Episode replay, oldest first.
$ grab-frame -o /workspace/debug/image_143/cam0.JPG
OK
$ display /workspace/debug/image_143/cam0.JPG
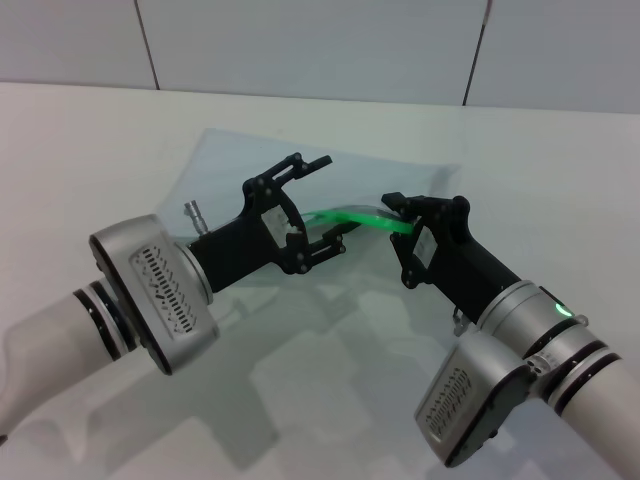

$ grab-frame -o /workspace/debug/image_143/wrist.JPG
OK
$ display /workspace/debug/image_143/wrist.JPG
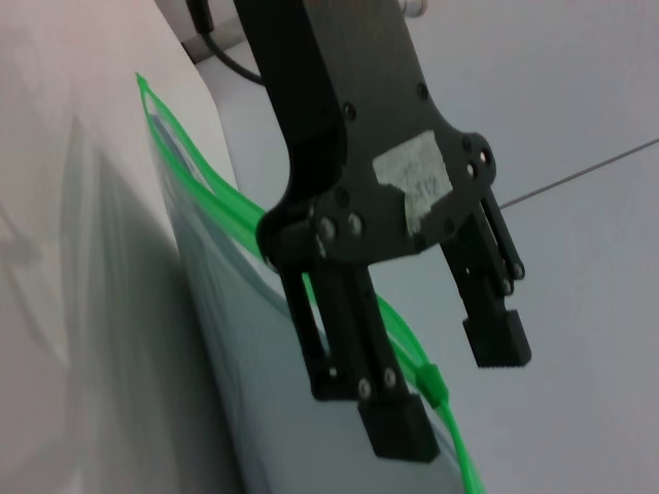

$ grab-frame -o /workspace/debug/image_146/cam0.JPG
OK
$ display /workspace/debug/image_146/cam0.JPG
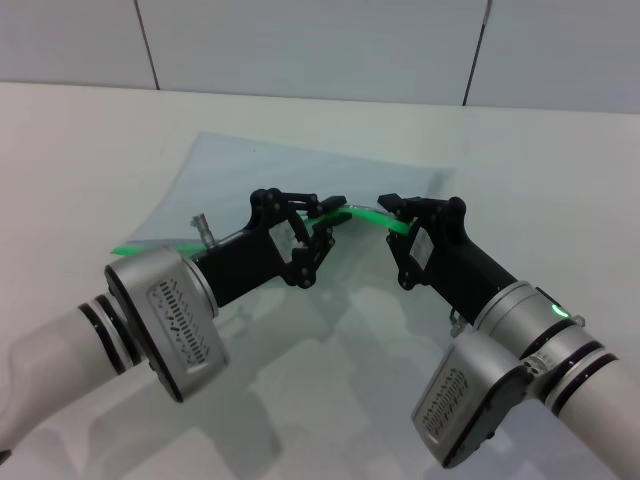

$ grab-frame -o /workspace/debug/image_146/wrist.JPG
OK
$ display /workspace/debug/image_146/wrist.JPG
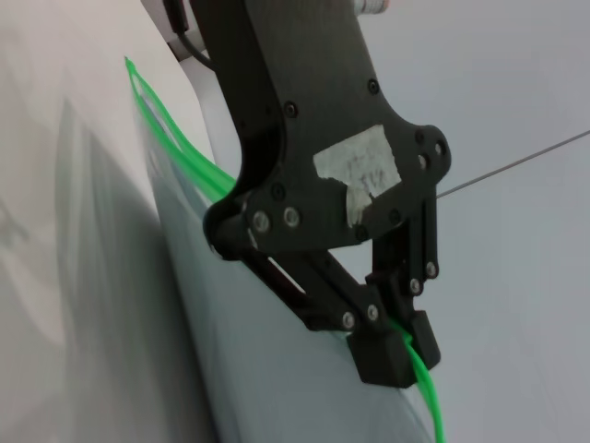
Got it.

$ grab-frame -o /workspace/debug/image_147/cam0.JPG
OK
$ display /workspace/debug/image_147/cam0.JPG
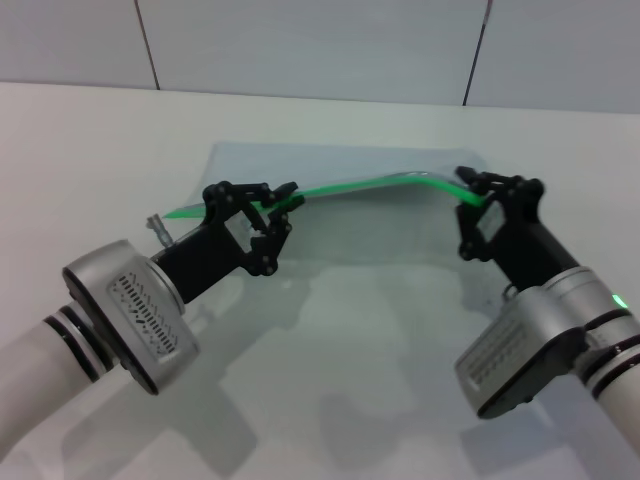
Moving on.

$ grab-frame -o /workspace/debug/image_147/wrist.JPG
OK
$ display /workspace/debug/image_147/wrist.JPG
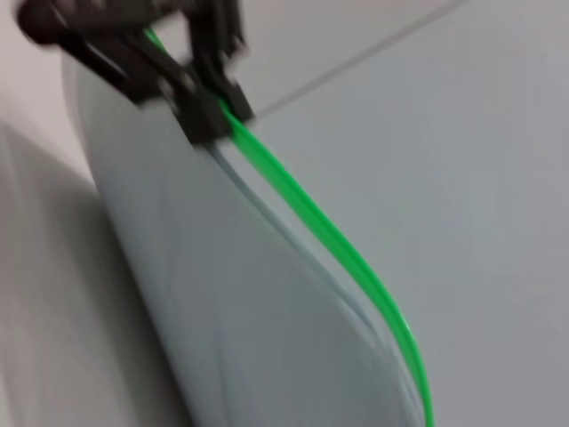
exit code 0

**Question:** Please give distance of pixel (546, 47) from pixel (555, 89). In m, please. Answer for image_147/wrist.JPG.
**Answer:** 0.041 m

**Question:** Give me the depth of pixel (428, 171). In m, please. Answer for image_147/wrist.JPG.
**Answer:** 0.419 m

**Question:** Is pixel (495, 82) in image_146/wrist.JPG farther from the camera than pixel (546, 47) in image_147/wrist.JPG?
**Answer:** yes

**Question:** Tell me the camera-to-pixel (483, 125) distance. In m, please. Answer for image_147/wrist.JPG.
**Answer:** 0.428 m

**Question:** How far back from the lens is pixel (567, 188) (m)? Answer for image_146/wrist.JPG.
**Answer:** 0.553 m

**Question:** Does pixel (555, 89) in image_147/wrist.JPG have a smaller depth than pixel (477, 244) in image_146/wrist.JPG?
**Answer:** yes

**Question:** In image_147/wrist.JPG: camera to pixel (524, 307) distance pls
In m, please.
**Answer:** 0.373 m

